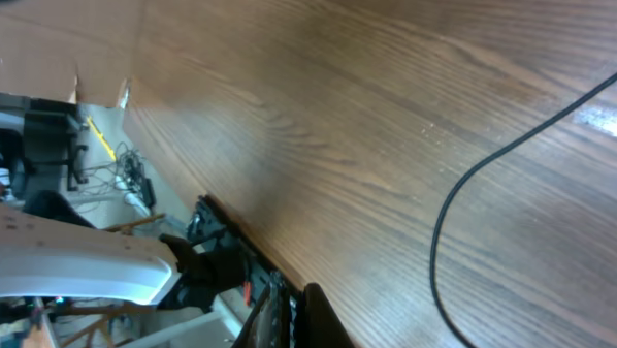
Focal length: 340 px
I want the one farther from the camera, the spot at pixel <32, 314> or the spot at pixel <593, 52>. Answer: The spot at pixel <32, 314>
Depth estimate for the spot at pixel <306, 105>, please. Use cm. Round it. Answer: 46 centimeters
Please report the distance between the lens and the spot at pixel <84, 197>. Use cm. Round it. Answer: 254 centimeters
Is the spot at pixel <579, 290> set back farther from the camera than the spot at pixel <404, 14>? Answer: No
Estimate how far the spot at pixel <84, 197> lies from the spot at pixel <579, 290> in the physical scene. Use cm. Round it. Answer: 299 centimeters
distance from camera to the spot at pixel <12, 57> in cm? Round it. Answer: 62 centimeters
